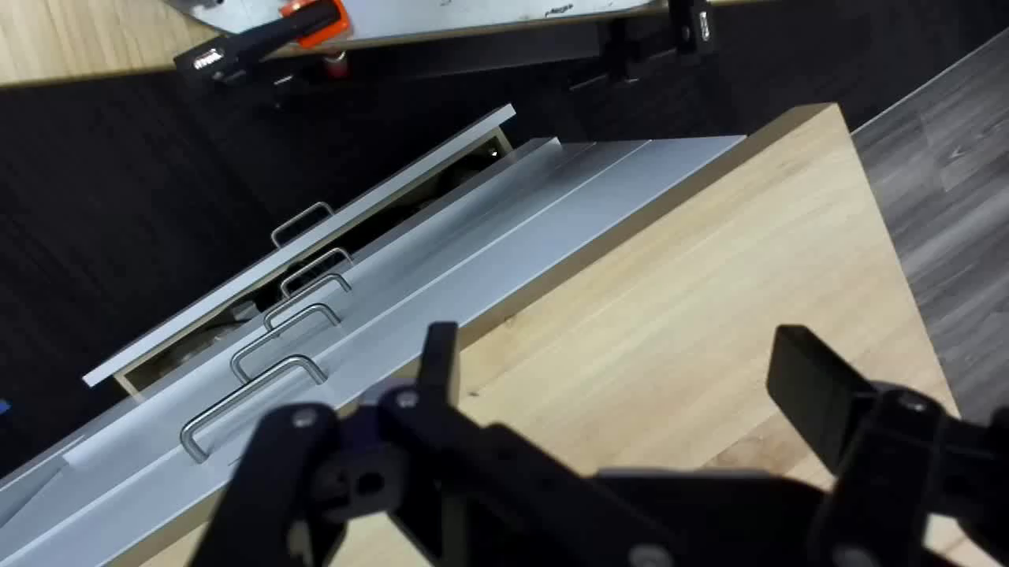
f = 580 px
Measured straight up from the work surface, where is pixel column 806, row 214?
0 mm
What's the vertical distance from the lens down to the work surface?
297 mm
